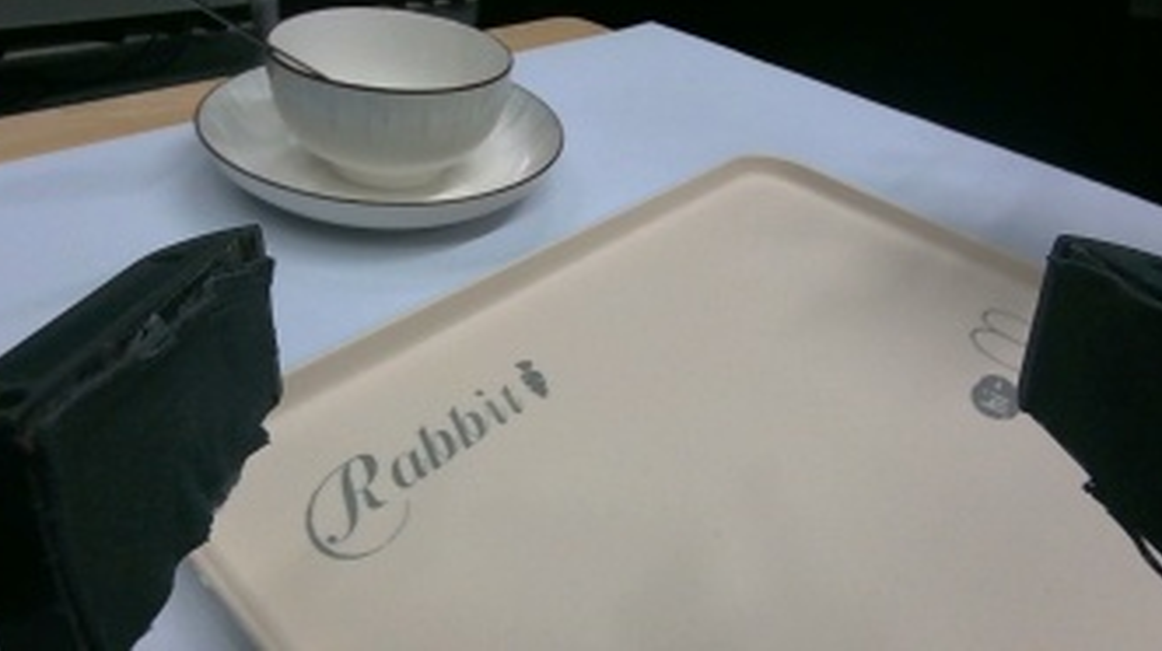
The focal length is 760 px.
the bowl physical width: 10.2 cm
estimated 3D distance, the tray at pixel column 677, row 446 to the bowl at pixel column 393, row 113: 17.7 cm
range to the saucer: 31.6 cm
